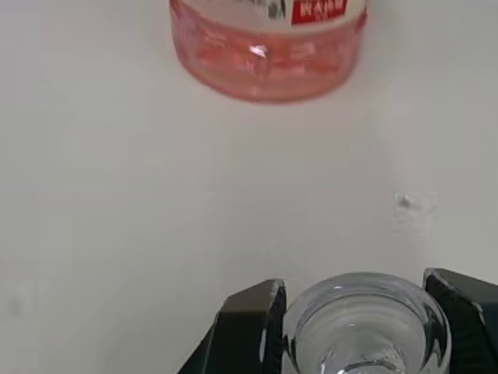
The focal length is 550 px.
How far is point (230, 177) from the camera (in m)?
0.145
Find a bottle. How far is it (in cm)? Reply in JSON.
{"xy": [269, 0], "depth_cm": 14.1}
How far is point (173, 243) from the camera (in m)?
0.129
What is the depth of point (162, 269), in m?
0.124
